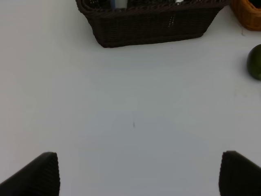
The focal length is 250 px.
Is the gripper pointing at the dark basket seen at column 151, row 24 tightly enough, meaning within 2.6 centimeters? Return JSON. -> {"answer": false}
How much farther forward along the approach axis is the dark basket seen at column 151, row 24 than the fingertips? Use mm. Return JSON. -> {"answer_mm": 406}
